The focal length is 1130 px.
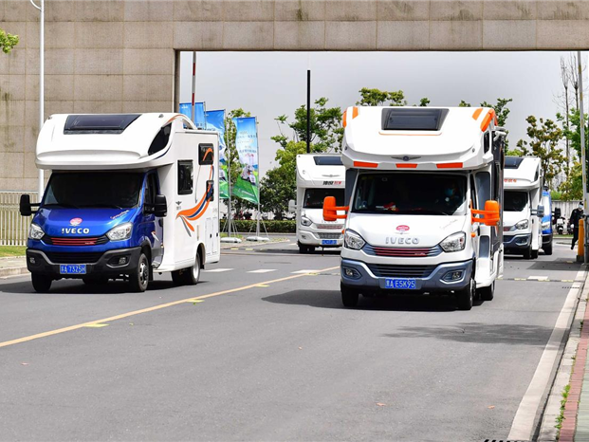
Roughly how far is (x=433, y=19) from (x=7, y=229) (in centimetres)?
1518

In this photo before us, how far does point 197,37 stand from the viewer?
1381 inches

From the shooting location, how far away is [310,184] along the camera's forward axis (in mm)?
37691

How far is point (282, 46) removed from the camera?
34.3 meters

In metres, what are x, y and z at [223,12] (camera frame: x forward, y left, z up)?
(34.55, 2.18, 6.37)

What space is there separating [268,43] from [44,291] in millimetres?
16405

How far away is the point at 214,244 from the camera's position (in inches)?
932

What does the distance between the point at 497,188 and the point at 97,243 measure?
7.00 metres

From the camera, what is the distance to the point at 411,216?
56.6 feet

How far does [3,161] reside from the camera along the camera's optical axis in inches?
1479

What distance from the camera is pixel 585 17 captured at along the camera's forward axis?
3339 centimetres

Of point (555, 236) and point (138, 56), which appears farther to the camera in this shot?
point (555, 236)

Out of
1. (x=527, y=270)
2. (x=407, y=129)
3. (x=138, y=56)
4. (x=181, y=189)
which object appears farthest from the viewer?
(x=138, y=56)

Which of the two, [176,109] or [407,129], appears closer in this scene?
[407,129]

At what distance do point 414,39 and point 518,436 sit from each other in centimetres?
2692

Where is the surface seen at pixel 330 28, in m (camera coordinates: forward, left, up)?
(34.10, -1.09, 5.80)

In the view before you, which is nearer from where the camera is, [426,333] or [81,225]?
[426,333]

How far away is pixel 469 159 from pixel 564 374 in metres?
7.35

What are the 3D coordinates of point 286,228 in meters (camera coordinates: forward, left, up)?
(67.25, 0.45, -0.42)

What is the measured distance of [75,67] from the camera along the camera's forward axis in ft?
119

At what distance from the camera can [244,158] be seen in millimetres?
45958

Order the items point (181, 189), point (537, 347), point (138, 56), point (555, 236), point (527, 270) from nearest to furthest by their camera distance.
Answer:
1. point (537, 347)
2. point (181, 189)
3. point (527, 270)
4. point (138, 56)
5. point (555, 236)

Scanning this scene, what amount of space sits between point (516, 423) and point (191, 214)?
45.9 feet
